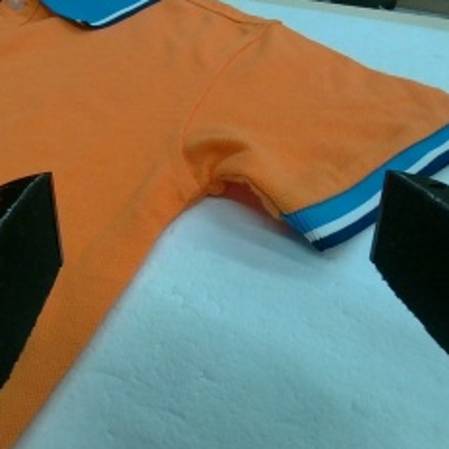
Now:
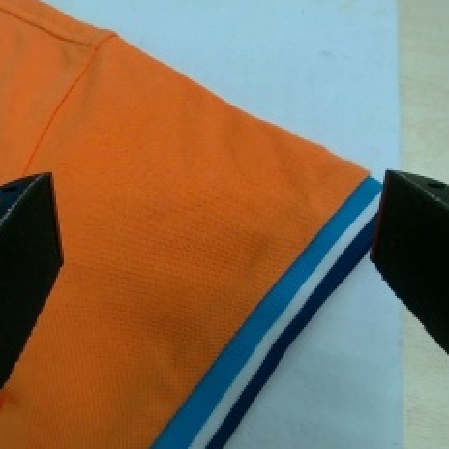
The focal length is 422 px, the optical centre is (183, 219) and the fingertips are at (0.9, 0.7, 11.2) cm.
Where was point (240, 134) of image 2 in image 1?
[377, 79]
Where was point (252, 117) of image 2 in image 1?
[386, 73]
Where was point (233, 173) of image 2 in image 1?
[373, 96]
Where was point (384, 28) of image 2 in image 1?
out of view
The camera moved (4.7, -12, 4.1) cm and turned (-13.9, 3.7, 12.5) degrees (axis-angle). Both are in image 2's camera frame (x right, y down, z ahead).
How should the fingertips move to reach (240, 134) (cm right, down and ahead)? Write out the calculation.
Same point in image 1: (377, 79)
Lens distortion: small
Without the rotation = (377, 79) rotated by (13.9, -3.7, -12.5) degrees = (318, -83)
Parallax in y = -83 - 134 = -217 px
Pixels from centre = -83 - 219 = -302 px
Depth = (focal length × move down - pixels from centre × move ahead) / parallax = (422 × (-12) - (-302) × 4.1) / (-217) = (-5064 - (-1238.2)) / (-217) = -3825.8 / (-217) = 17.6 cm
Right of the camera = (x - centre x) × depth / focal length = (240 - 183) × 17.6 / 422 = 2.4 cm
Down from the camera = (y - centre y) × depth / focal length = (134 - 219) × 17.6 / 422 = -3.5 cm
Offset = (right, down, depth) - fingertips = (2.4, -3.5, 17.6) - (0.9, 0.7, 11.2) = (1.5, -4.2, 6.4) cm
Would the fingertips close on that exact spot? no
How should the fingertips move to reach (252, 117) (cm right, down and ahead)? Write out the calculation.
Same point in image 1: (386, 73)
Lens distortion: small
Without the rotation = (386, 73) rotated by (13.9, -3.7, -12.5) degrees = (327, -92)
Parallax in y = -92 - 117 = -209 px
Pixels from centre = -92 - 219 = -311 px
Depth = (focal length × move down - pixels from centre × move ahead) / parallax = (422 × (-12) - (-311) × 4.1) / (-209) = (-5064 - (-1275.1)) / (-209) = -3788.9 / (-209) = 18.1 cm
Right of the camera = (x - centre x) × depth / focal length = (252 - 183) × 18.1 / 422 = 3.0 cm
Down from the camera = (y - centre y) × depth / focal length = (117 - 219) × 18.1 / 422 = -4.4 cm
Offset = (right, down, depth) - fingertips = (3.0, -4.4, 18.1) - (0.9, 0.7, 11.2) = (2.1, -5.1, 6.9) cm
Would the fingertips close on that exact spot? no
